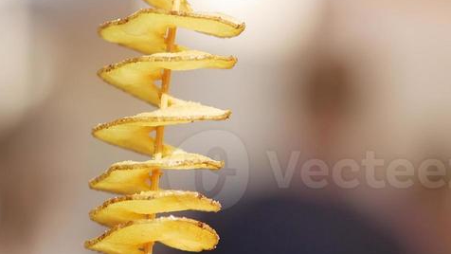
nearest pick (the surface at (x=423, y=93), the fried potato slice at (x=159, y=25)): fried potato slice at (x=159, y=25)
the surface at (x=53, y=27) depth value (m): 0.719
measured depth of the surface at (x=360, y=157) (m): 0.719
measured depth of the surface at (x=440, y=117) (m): 0.721
